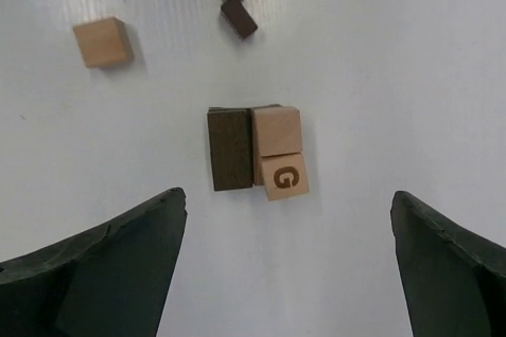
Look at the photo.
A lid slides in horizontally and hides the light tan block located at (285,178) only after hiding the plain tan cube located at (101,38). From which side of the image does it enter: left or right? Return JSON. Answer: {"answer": "left"}
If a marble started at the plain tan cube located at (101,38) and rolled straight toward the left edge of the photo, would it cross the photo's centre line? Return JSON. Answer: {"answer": "no"}
